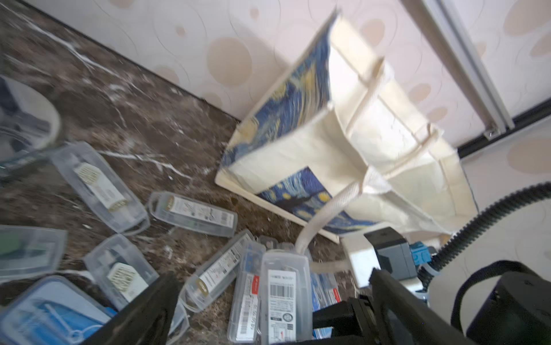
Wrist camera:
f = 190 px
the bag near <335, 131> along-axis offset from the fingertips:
13 centimetres.
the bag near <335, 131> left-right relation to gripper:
Right.
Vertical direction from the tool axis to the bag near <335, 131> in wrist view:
Up.
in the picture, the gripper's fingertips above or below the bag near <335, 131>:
Below.
